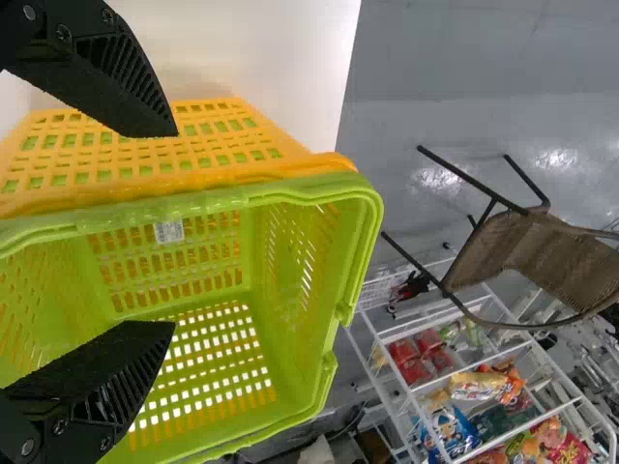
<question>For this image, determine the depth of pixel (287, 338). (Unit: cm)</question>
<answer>Around 45.2 cm.</answer>
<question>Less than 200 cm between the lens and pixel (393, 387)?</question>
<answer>No.</answer>
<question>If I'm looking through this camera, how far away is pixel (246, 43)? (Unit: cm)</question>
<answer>Around 35.2 cm.</answer>
